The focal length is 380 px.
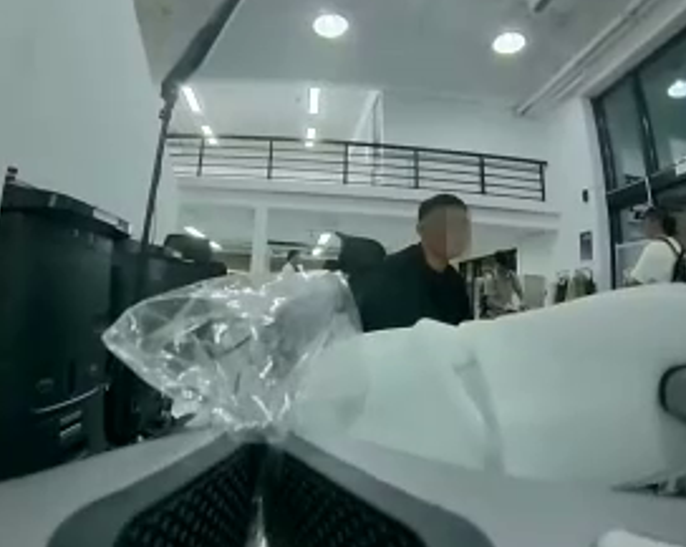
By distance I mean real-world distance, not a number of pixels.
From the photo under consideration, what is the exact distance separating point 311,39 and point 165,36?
2.61 meters

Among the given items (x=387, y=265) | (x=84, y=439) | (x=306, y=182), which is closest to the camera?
(x=84, y=439)

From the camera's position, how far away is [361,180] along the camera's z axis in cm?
647.9

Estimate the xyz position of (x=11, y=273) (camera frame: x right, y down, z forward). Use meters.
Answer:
(-0.708, 0.014, 0.627)

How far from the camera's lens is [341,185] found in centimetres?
616.3

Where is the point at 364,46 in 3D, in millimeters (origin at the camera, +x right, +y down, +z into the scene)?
(502, -3863, 5960)

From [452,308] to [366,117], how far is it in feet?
20.17

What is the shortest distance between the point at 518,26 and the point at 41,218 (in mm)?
7003

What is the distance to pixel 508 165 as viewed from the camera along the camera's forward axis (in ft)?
22.16

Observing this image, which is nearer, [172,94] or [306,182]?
[172,94]

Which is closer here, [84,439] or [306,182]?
[84,439]

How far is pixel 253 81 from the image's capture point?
257.49 inches

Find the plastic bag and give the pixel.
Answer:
[218, 349]

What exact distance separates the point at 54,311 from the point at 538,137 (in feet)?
26.48

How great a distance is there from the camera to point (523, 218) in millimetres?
6513

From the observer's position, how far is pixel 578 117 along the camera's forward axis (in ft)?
19.48

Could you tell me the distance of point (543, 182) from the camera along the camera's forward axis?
6759mm

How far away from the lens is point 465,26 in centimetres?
547.2
